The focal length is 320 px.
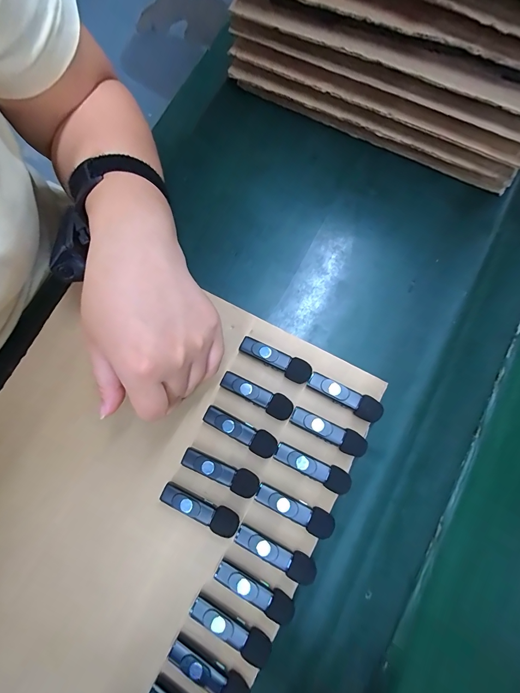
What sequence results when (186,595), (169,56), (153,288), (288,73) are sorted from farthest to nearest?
1. (169,56)
2. (288,73)
3. (186,595)
4. (153,288)

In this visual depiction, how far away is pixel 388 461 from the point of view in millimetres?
270

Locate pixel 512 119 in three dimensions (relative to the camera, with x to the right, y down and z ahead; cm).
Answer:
(20.0, -18.0, 26.3)

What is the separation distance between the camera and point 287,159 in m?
0.344

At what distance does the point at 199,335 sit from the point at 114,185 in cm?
12.0

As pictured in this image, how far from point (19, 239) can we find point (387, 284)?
0.300 metres

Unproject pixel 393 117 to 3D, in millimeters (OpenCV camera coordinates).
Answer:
(123, -211, 304)

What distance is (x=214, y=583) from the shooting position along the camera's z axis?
0.249 metres

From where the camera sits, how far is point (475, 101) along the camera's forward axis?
0.864ft

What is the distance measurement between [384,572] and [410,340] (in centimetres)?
19.4

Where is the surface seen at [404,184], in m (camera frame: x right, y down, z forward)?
(0.144, -0.162, 0.330)

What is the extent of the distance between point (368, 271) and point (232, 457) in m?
0.212

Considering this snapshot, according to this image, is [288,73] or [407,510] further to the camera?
[288,73]

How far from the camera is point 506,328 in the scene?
1.013ft

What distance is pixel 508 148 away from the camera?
281 mm

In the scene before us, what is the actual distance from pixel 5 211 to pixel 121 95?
0.514 ft

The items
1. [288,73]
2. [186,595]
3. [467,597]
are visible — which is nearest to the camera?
[186,595]

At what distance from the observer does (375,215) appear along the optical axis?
1.061 feet

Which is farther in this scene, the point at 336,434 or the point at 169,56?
the point at 169,56

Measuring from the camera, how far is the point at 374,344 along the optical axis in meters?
0.294

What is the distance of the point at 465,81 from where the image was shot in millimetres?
261

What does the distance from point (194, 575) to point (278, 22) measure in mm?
464

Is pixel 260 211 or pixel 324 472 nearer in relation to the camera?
pixel 324 472
